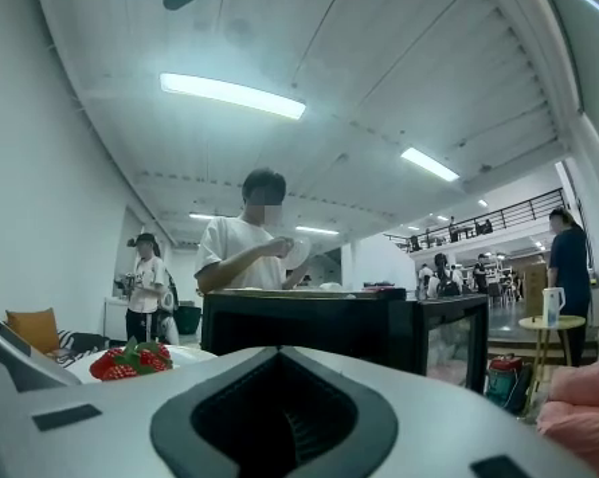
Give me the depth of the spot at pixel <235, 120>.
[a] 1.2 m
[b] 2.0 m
b
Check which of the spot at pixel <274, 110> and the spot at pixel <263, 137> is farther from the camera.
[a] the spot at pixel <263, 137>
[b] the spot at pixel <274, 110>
a
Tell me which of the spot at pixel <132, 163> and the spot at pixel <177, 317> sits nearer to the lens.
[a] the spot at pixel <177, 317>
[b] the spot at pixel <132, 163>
b
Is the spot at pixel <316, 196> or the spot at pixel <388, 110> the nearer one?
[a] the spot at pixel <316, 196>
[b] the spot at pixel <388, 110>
b
